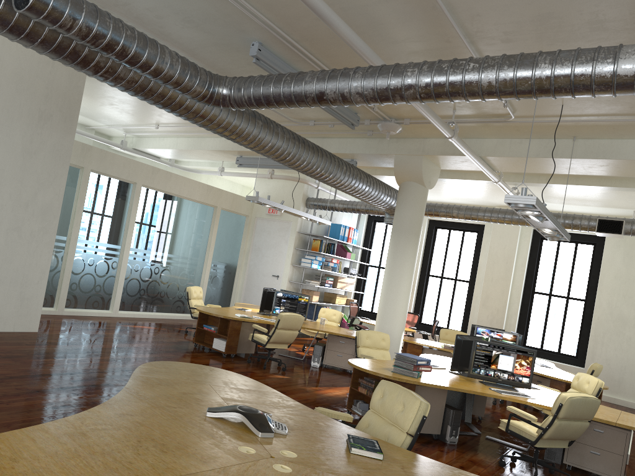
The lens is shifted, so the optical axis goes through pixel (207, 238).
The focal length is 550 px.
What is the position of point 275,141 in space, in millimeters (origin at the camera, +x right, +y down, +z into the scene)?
(963, -1375, 7790)

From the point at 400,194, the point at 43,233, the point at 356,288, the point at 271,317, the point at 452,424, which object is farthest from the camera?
the point at 356,288

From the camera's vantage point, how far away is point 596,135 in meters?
7.91

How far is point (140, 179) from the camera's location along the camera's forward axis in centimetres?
1235

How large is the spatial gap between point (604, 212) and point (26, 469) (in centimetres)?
1502

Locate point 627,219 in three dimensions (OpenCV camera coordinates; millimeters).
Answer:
(7634, -332, 9991)

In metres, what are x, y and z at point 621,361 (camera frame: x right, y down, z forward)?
(9.76, 2.92, 12.98)

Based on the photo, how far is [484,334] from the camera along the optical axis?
37.1 feet

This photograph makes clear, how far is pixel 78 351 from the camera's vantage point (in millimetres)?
8090

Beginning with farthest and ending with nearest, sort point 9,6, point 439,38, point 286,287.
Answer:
point 286,287
point 439,38
point 9,6

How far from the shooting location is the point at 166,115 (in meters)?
11.5

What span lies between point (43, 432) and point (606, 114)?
7.80 m

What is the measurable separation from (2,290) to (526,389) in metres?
7.59

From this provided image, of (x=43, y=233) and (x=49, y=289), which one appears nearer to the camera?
(x=43, y=233)

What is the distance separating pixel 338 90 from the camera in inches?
200

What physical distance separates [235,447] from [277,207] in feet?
26.0

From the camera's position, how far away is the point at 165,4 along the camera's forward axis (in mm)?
6201

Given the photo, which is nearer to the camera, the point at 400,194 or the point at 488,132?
the point at 488,132

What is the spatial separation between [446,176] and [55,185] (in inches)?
325

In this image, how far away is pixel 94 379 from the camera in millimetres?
6743

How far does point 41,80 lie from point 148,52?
3961 millimetres

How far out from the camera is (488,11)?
5.10 metres
